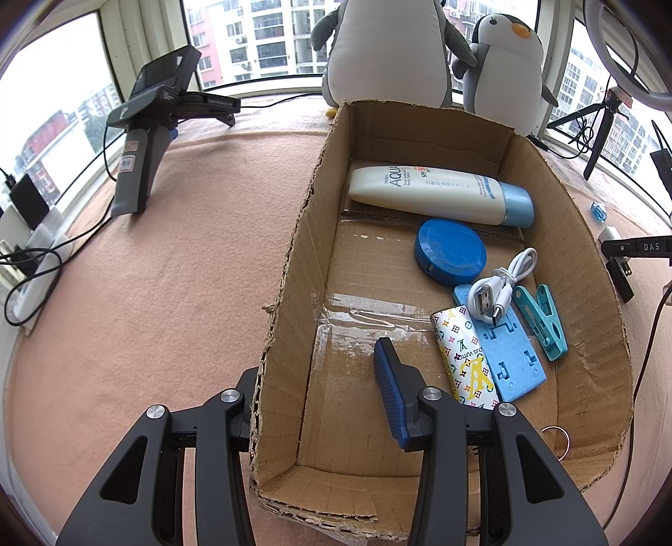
Say whether the white lotion tube near (437, 193) sits closer to the lens than the patterned pack near (464, 357) does. True or false? Answer: false
The blue round case near (450, 252) is how far from the camera? Answer: about 14.6 centimeters
Between the open cardboard box near (290, 269) and the white lotion tube near (437, 193), what's the distance? Answer: about 12.1 centimeters
Work out how far the open cardboard box near (290, 269) is from the camera's viewpoint. Answer: about 8.9 centimeters
What depth would a depth sensor at the camera report for the teal clip near (542, 321)? Answer: about 11.6 centimeters
Based on this photo, what's the distance between the patterned pack near (464, 357) and the light blue plastic stand near (513, 357)? Answer: about 3.4 centimeters
So how far away from us is the light blue plastic stand near (513, 357) in this picture? Answer: about 11.0 centimeters
Find the depth of point (467, 227). Answer: about 15.8 centimeters
